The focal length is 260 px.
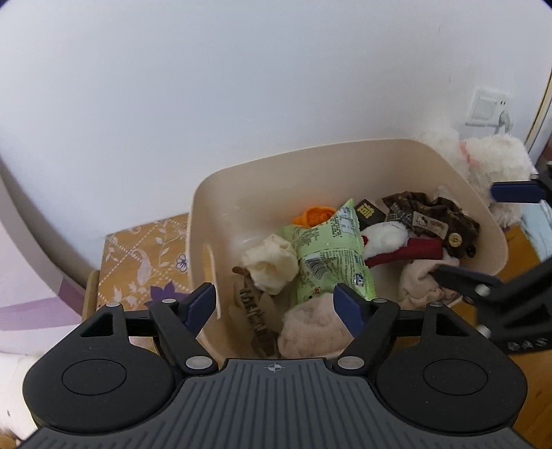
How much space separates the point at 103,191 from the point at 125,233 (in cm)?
8.7

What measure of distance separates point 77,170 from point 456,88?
0.578 m

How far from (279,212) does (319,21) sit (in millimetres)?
236

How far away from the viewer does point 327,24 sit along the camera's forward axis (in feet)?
0.680

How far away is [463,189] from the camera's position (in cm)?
23.4

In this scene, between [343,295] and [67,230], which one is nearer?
[343,295]

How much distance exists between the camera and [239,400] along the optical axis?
1.94 inches

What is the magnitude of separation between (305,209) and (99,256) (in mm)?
384

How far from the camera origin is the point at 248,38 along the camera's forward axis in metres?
0.207

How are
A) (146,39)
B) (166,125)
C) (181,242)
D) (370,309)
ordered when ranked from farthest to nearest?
(181,242)
(166,125)
(146,39)
(370,309)

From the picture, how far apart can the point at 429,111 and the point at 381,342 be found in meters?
0.388

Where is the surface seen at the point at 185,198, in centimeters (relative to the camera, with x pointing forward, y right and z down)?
(36.5, -13.7, -4.8)

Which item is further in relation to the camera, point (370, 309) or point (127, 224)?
point (127, 224)

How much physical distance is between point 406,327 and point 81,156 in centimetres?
36.9

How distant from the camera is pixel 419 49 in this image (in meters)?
0.239

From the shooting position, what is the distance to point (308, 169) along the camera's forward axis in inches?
11.40

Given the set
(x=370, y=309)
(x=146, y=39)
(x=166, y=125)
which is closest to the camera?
(x=370, y=309)

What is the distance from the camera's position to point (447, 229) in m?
0.232

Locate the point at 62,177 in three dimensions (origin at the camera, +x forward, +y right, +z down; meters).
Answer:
(0.257, -0.297, -0.074)

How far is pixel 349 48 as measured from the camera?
23.4cm

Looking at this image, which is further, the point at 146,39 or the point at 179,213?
the point at 179,213

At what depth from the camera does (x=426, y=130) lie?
1.121 feet

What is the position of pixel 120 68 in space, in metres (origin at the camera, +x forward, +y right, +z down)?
(0.190, -0.164, -0.168)
